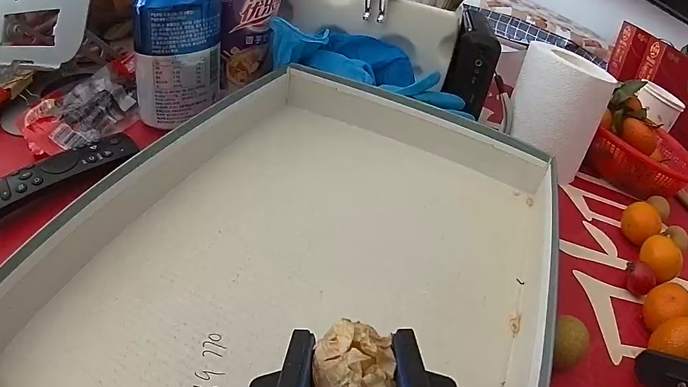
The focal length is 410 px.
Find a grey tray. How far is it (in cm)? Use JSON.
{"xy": [254, 251], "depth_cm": 19.5}
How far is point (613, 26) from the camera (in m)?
1.45
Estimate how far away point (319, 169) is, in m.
0.26
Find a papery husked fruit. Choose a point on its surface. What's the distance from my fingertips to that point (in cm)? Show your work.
Where the fingertips would meet: pixel (349, 347), depth ≈ 13.1 cm
Papery husked fruit: pixel (353, 372), depth ≈ 9.6 cm
Ahead = object depth - fingertip depth = 9.6 - 13.1 = -3.5 cm
Right of the fingertips ≈ 0.1 cm
Down from the fingertips ≈ -0.3 cm
Distance = √(ahead² + right² + down²) = √((-3.5)² + 0.1² + (-0.3)²) = 3.5 cm
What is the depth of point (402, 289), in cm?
19.4
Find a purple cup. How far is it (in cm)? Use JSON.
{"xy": [245, 11], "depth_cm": 26.3}
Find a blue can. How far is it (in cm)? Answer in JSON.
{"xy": [178, 45], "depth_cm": 22.6}
